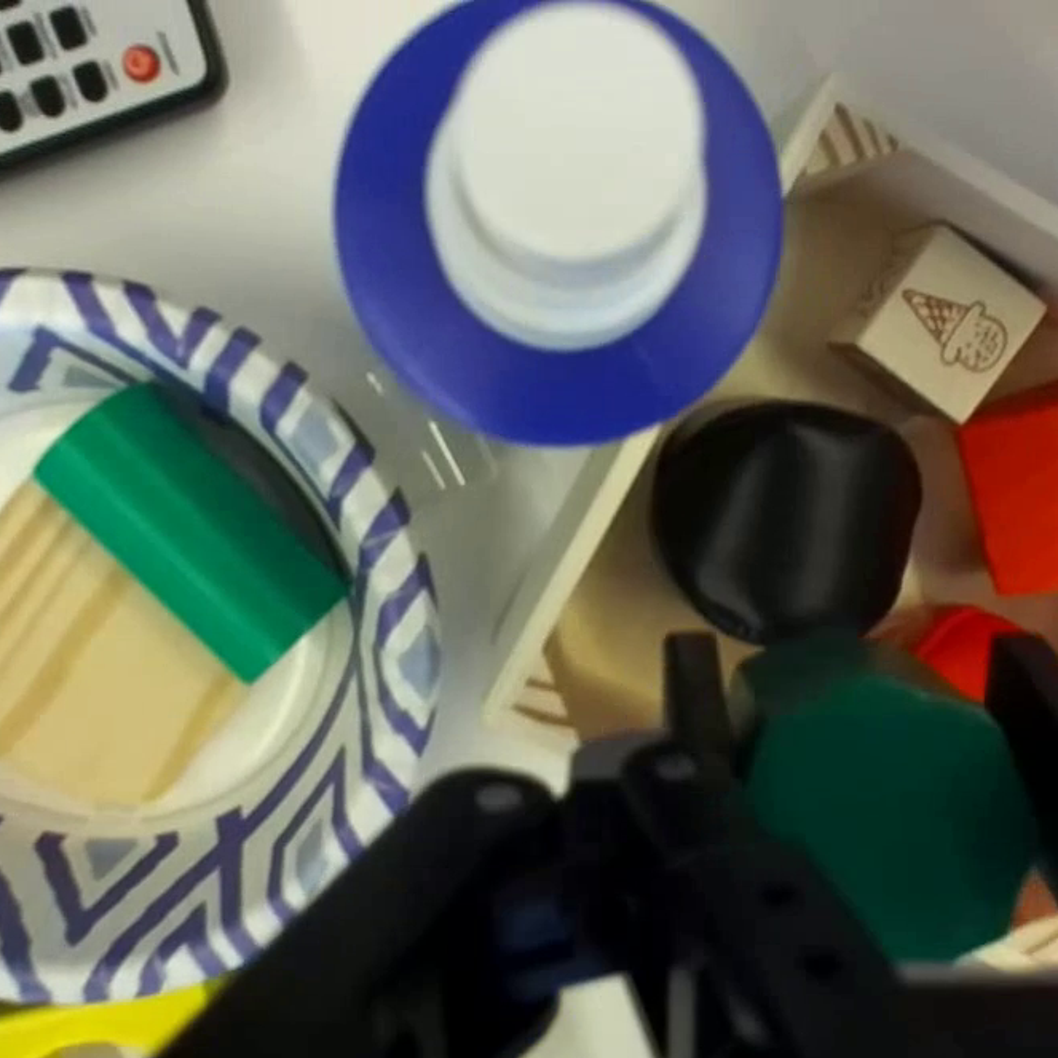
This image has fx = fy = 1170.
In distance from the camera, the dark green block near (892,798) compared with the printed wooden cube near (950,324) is closer.
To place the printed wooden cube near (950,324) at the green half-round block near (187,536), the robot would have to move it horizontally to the left in the image.
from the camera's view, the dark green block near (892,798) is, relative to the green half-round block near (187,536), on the right.
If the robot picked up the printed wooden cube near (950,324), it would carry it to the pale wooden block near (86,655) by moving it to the left in the frame.
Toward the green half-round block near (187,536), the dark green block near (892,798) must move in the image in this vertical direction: up.
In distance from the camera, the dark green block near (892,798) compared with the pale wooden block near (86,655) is closer.
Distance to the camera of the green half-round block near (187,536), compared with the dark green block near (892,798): farther.
